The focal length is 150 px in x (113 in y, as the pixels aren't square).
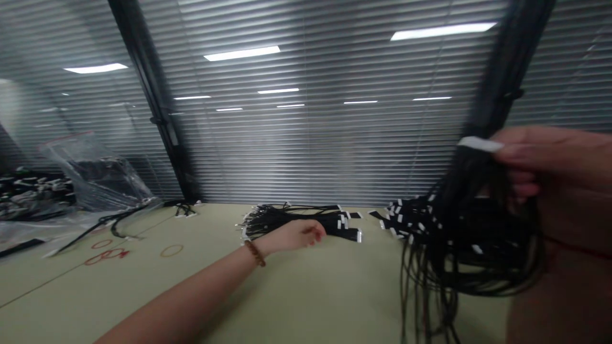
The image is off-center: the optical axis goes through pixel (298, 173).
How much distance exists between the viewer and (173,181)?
2.424 feet

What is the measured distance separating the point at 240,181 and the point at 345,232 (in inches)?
19.23

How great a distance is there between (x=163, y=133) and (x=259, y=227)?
576 mm

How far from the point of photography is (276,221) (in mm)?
468

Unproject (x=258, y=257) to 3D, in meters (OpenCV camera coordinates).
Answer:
(-0.062, 0.172, 0.235)

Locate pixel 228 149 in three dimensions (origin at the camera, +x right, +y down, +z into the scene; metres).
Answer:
(-0.286, -0.130, 0.630)

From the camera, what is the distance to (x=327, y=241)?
330mm

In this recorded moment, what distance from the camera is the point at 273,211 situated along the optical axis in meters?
0.524

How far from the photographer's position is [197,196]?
0.681m

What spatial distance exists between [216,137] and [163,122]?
0.180 m

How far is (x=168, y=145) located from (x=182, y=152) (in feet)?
0.167

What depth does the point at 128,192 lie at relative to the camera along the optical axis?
565mm

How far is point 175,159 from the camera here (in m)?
0.607

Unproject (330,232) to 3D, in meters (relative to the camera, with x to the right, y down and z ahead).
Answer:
(0.090, 0.217, 0.419)

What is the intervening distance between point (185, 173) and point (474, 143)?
31.40 inches

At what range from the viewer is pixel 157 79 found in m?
0.513

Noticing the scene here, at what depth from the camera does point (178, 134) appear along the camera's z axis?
23.05 inches
